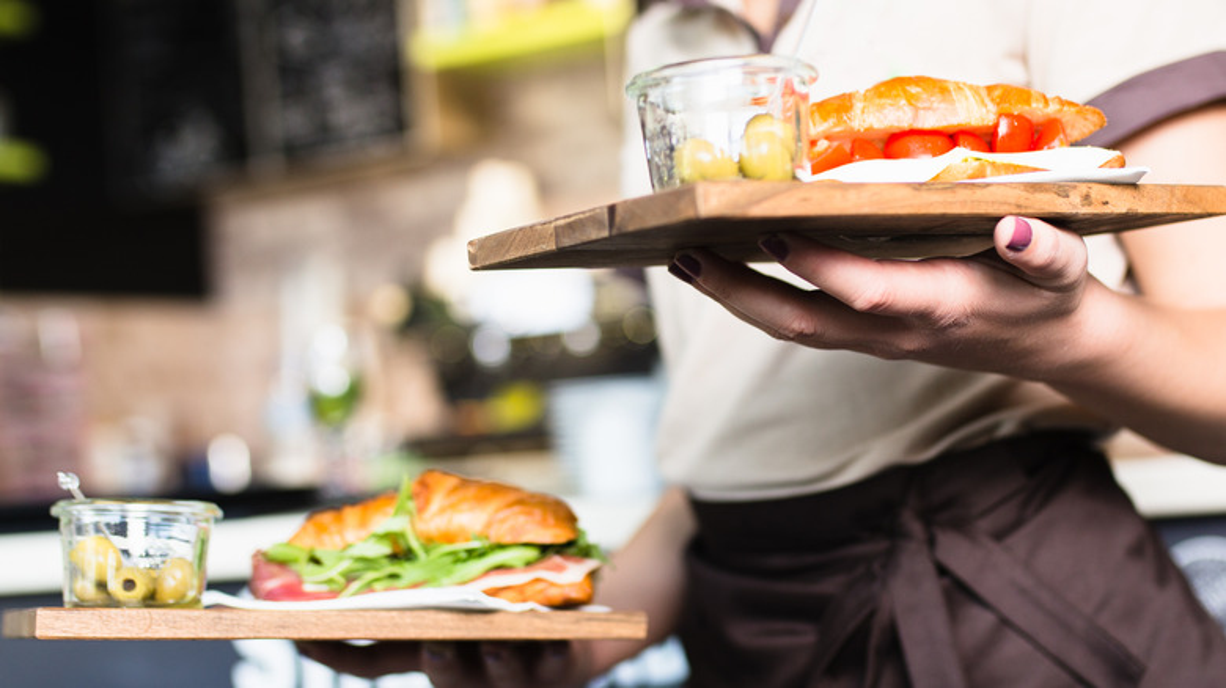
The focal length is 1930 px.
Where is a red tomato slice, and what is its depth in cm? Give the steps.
Location: (918, 145)
Endpoints: (885, 145), (953, 143)
Span in the image = √((953 − 885)² + (145 − 143)²) = 68 px
Real span ≈ 3.0 cm
Depth = focal length × real span ÷ span in the image = 1930 × 3.0 ÷ 68 = 85.1 cm
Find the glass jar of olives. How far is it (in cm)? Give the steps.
Location: (725, 118)
Endpoints: (642, 128), (807, 110)
Span in the image = √((807 − 642)² + (128 − 110)²) = 166 px
Real span ≈ 6.8 cm
Depth = focal length × real span ÷ span in the image = 1930 × 6.8 ÷ 166 = 79.1 cm
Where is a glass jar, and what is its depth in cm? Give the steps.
Location: (134, 552)
Endpoints: (63, 553), (208, 548)
Span in the image = √((208 − 63)² + (553 − 548)²) = 145 px
Real span ≈ 7.1 cm
Depth = focal length × real span ÷ span in the image = 1930 × 7.1 ÷ 145 = 94.5 cm
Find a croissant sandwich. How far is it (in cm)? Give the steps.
Location: (436, 545)
Endpoints: (253, 558), (593, 545)
Span in the image = √((593 − 253)² + (558 − 545)²) = 340 px
Real span ≈ 17.5 cm
Depth = focal length × real span ÷ span in the image = 1930 × 17.5 ÷ 340 = 99.3 cm
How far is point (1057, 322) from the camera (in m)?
0.832
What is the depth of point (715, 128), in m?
0.781
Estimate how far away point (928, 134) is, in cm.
86.2
